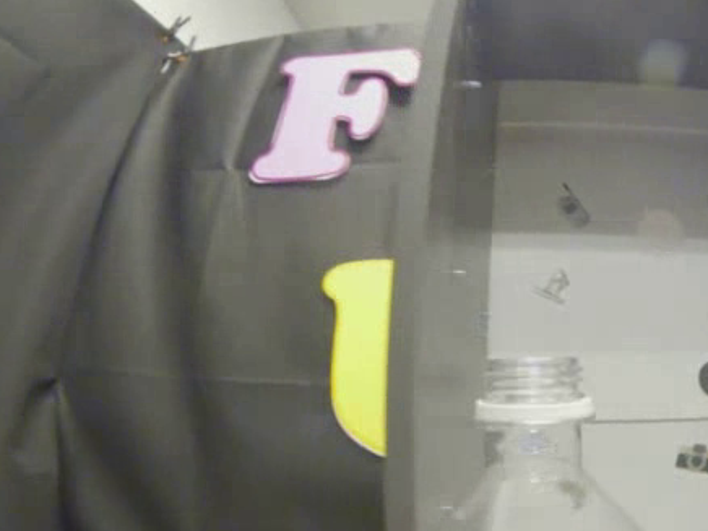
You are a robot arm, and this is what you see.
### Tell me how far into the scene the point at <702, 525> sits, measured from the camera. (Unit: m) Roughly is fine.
0.38 m

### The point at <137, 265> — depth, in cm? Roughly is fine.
92 cm

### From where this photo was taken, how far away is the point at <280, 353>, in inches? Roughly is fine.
31 in

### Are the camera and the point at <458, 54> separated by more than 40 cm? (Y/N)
N

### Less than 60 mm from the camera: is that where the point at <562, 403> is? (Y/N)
N

